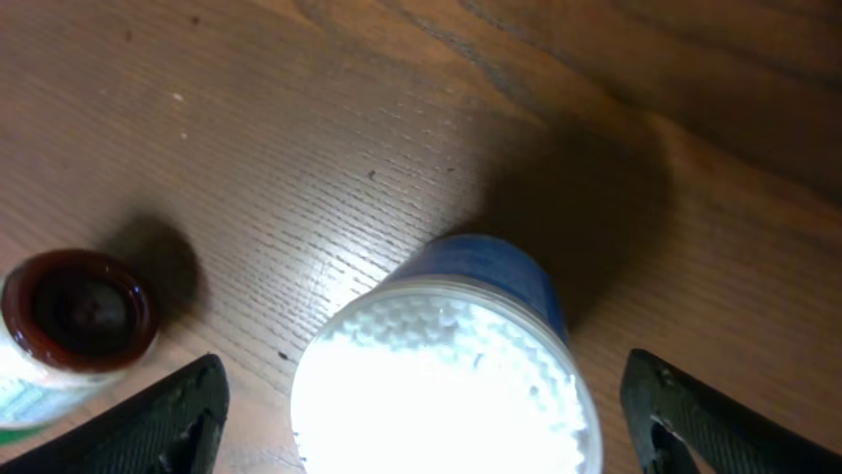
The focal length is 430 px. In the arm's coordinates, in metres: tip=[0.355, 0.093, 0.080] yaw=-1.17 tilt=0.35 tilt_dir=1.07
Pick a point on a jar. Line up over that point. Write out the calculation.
Jar: pixel (80, 316)
Spot straight below the gripper: (427, 367)
Error right in the picture ≈ -0.169 m
Error up in the picture ≈ -0.017 m (as if seen from straight overhead; perspective puts the point's pixel above the landing spot)
Picture right, in the arm's axes = (cos(yaw), sin(yaw)) = (cos(-1.17), sin(-1.17)) = (0.390, -0.921)
Picture up, in the arm's axes = (-sin(yaw), cos(yaw)) = (0.921, 0.390)
Move = error right * picture right + error up * picture up = -0.169 * (0.390, -0.921) + (-0.017) * (0.921, 0.390) = (-0.082, 0.149) m
Goal = tip + move = (0.355, 0.093) + (-0.082, 0.149) = (0.273, 0.242) m
Distance to move = sqrt((-0.082)^2 + 0.149^2) = 0.170 m
Lined up already (within 0.02 m)? 0.170 >= 0.02, so no
